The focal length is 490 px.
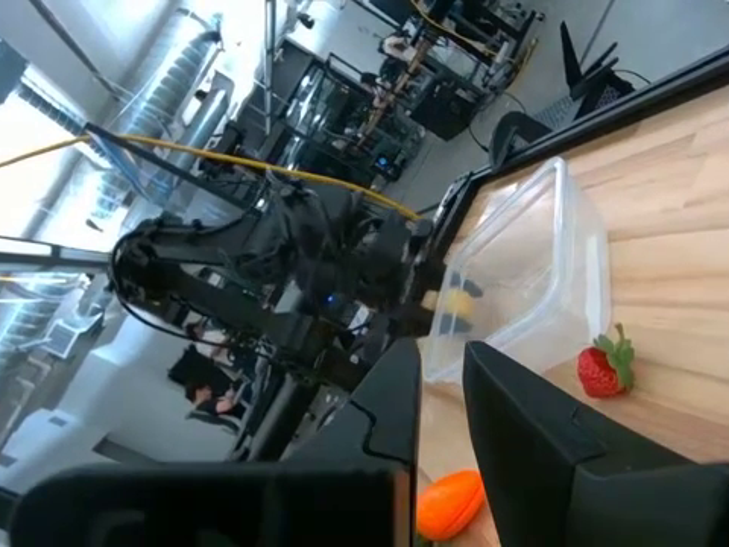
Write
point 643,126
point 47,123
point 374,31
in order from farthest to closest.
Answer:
point 374,31
point 47,123
point 643,126

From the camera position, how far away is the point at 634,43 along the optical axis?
2412 mm

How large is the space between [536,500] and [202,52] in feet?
15.691

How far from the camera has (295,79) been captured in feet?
14.515

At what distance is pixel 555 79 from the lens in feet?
10.391

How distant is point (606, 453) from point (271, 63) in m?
4.773

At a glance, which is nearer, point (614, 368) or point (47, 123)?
point (614, 368)

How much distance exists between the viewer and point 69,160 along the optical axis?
378.9 cm

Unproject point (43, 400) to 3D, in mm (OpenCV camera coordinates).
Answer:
(-2538, 1006, 3969)

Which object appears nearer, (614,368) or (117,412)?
(614,368)

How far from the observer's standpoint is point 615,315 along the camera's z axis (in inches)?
13.62

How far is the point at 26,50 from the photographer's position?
9.840ft

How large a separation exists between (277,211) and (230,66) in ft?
14.097

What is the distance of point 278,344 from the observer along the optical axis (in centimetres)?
71.3

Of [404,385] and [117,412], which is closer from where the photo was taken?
[404,385]

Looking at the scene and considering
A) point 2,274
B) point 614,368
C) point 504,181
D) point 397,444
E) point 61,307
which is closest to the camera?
point 397,444

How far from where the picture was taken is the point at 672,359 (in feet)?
0.924

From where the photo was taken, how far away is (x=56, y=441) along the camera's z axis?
13.106 feet

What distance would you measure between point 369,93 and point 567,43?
144.95 inches

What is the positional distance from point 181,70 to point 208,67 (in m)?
0.228

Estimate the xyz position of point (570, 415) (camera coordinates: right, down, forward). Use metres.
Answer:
(0.030, 0.021, 0.070)

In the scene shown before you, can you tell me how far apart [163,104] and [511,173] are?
13.446 ft

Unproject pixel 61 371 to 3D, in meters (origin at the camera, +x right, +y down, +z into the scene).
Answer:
(-2.421, 0.786, 4.015)
